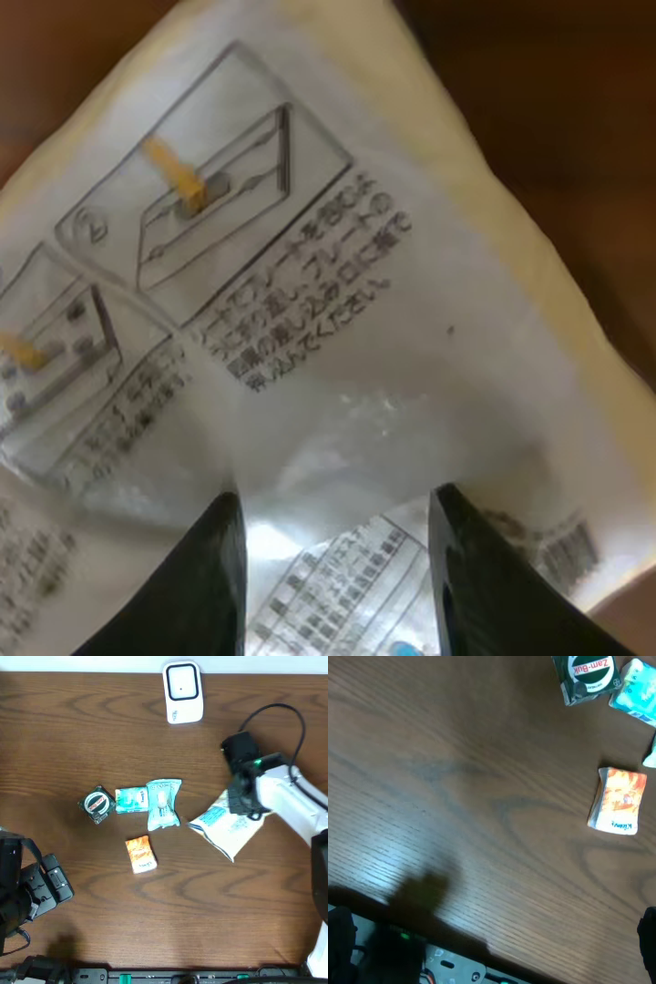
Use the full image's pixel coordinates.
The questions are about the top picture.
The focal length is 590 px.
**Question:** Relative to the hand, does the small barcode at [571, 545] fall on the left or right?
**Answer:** Right

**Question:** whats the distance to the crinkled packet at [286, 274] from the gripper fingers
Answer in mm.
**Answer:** 44 mm

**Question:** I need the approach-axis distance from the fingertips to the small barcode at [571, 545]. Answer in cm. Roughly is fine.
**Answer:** 1 cm

